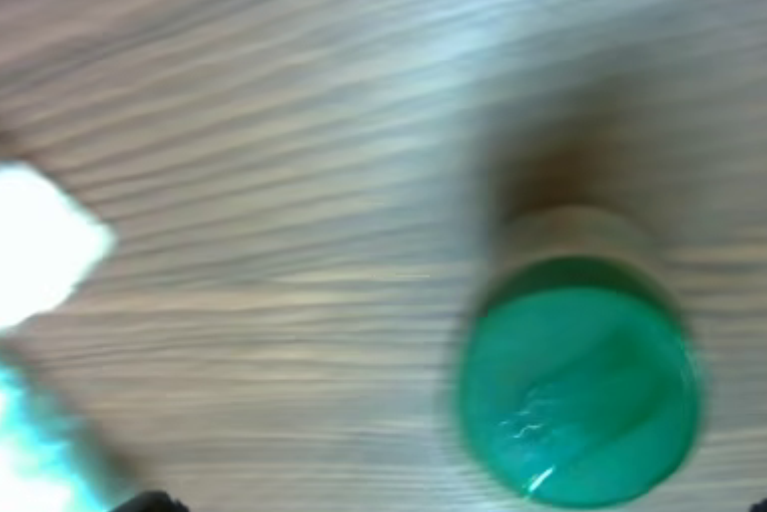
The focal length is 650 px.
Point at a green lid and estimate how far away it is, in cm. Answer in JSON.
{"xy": [579, 396], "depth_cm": 16.2}
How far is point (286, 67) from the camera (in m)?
0.228
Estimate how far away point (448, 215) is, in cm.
24.0
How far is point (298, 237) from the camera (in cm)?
25.0
